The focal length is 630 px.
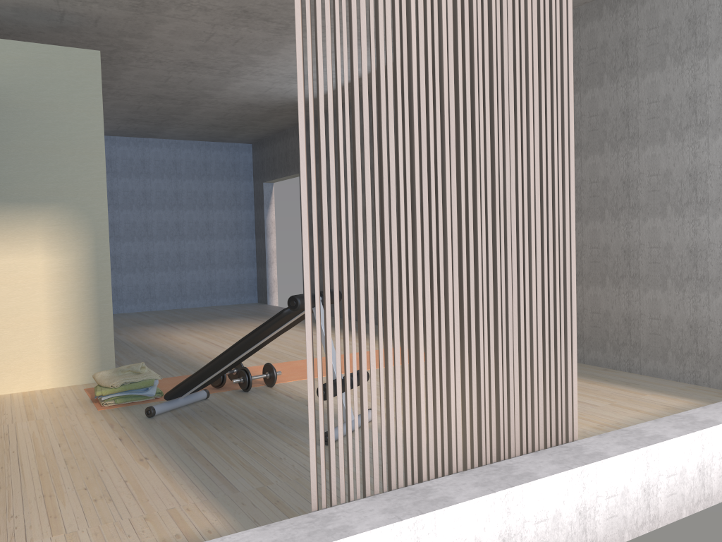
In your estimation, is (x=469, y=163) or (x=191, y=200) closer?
(x=469, y=163)

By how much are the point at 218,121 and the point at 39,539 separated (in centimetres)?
730

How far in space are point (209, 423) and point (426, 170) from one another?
7.53 ft

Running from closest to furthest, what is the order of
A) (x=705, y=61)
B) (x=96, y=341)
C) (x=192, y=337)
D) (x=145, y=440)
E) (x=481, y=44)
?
(x=481, y=44), (x=145, y=440), (x=705, y=61), (x=96, y=341), (x=192, y=337)

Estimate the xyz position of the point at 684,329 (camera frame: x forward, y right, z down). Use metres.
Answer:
(4.19, 2.17, 0.39)

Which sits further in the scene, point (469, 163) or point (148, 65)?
point (148, 65)

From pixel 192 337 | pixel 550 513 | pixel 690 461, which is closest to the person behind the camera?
pixel 550 513

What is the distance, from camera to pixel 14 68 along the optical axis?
4.45 meters

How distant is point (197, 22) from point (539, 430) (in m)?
4.13

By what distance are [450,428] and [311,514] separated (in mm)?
548

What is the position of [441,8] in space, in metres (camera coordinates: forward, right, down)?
(1.97, 0.25, -0.83)

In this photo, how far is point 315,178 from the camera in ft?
5.79

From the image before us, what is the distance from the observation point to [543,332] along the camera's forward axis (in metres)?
2.25

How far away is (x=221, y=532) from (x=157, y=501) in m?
0.43

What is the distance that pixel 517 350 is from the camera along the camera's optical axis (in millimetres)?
2162

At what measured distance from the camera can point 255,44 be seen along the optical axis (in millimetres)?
5486

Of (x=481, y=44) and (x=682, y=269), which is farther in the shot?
(x=682, y=269)

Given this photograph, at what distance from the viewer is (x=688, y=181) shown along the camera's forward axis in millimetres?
4123

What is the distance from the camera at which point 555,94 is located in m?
2.23

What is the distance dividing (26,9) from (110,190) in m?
5.43

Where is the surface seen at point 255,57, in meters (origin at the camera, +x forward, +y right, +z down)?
(5.86, -0.99, -2.00)

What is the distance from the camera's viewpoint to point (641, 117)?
440 centimetres

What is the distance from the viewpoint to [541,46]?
2.19 metres
